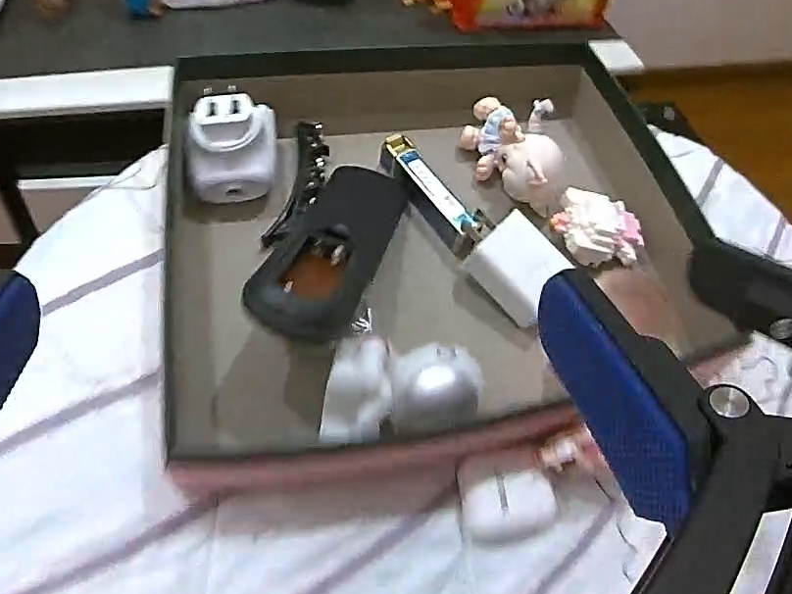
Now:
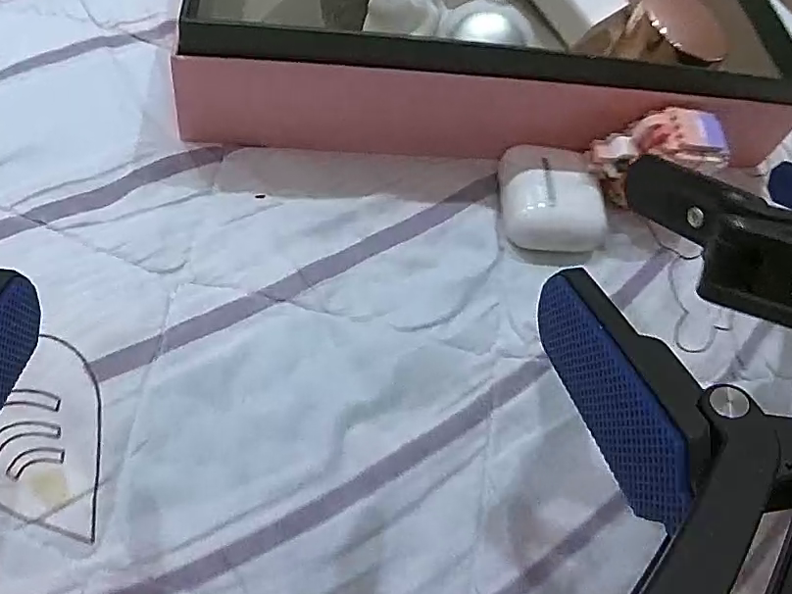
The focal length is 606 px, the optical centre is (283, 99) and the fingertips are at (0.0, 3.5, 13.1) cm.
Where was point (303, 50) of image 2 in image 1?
[272, 458]
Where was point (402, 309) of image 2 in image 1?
out of view
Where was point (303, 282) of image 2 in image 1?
out of view
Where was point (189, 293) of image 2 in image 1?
out of view
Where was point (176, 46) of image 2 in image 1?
[161, 429]
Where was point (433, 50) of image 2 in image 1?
[385, 443]
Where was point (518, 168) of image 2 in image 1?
[473, 481]
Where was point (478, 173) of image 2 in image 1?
[440, 483]
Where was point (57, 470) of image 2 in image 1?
out of view
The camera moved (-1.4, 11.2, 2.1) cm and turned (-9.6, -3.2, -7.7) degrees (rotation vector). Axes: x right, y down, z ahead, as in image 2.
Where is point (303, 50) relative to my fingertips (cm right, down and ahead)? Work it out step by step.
Same point in image 1: (272, 458)
Lens distortion: too large to triangulate
Depth by eye ≈ 19.2 cm
Right of the camera = (x − centre x) × depth ÷ focal length = (303 − 283) × 19.2 ÷ 606 = 0.6 cm
Down from the camera = (y − centre y) × depth ÷ focal length = (50 − 99) × 19.2 ÷ 606 = -1.6 cm
From the fingertips = (right, down, depth) − fingertips = (0.6, -1.6, 19.2) − (0.0, 3.5, 13.1) = (0.6, -5.1, 6.1) cm
Between the fingers? no
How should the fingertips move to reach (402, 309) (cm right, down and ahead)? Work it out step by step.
Same point in image 1: out of view, so can't triangulate
Depth by eye ≈ 19.0 cm
Right of the camera ≈ 4.0 cm
Down from the camera ≈ 7.0 cm
From the fingertips = (right, down, depth) − fingertips = (4.0, 7.0, 19.0) − (0.0, 3.5, 13.1) = (4.0, 3.5, 5.9) cm
Between the fingers? no
